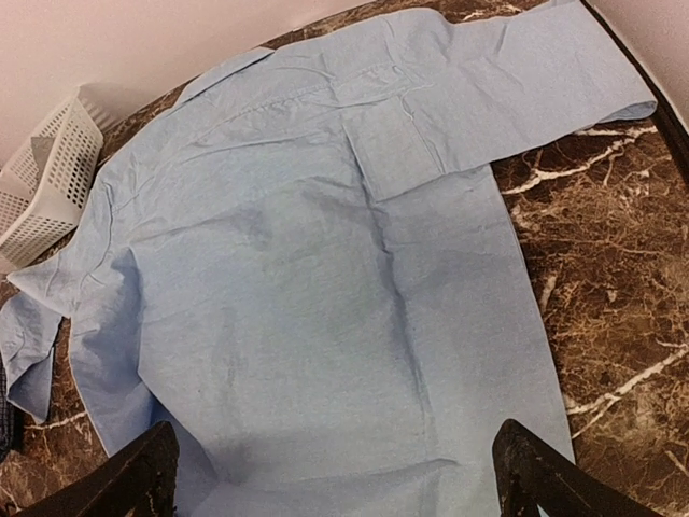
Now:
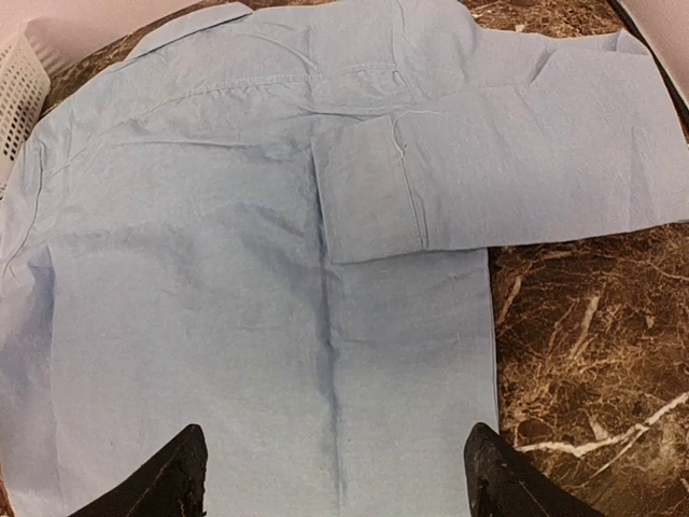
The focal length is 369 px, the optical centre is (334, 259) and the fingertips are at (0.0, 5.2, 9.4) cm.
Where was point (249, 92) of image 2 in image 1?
[286, 104]
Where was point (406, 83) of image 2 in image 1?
[404, 72]
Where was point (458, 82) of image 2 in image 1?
[442, 63]
